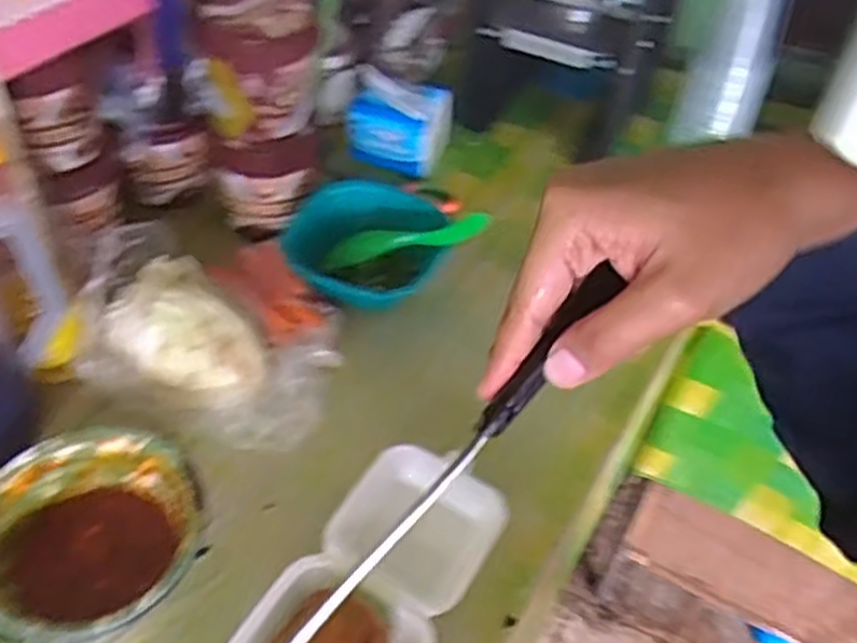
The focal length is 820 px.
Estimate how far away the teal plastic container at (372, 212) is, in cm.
91.9
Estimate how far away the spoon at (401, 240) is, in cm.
91.0
